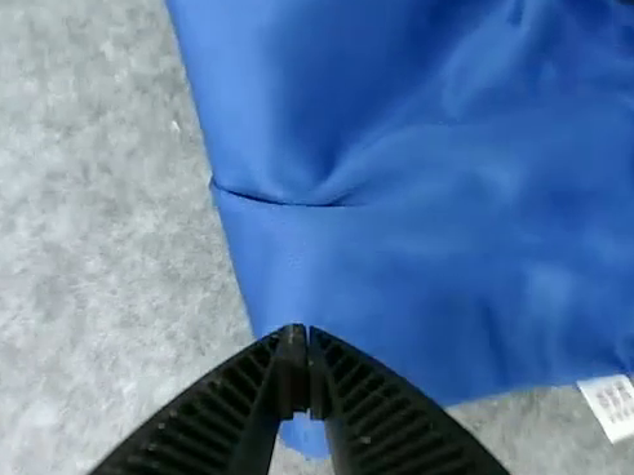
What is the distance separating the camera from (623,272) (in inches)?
7.39

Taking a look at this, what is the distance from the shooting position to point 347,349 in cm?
11.8

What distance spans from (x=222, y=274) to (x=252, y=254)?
0.77 inches

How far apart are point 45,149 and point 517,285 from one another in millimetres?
157

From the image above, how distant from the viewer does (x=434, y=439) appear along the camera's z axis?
9.1 centimetres

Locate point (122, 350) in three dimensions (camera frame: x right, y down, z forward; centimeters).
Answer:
(-6.6, 3.8, 20.1)

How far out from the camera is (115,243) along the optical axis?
0.640 feet

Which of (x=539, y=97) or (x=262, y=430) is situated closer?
(x=262, y=430)

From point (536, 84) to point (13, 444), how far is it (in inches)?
8.34

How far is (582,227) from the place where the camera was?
0.614 ft

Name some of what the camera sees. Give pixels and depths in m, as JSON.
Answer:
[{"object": "small white label", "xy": [615, 405], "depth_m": 0.201}, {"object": "blue shirt", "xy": [448, 202], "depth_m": 0.183}]

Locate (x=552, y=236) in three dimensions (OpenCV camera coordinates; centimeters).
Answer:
(7.5, 0.0, 18.8)

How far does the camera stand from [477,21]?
18.0 centimetres

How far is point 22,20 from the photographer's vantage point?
0.186 m

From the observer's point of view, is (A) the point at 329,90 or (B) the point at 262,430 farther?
(A) the point at 329,90

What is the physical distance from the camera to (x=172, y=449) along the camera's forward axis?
9.1 centimetres

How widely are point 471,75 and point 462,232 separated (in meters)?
0.049
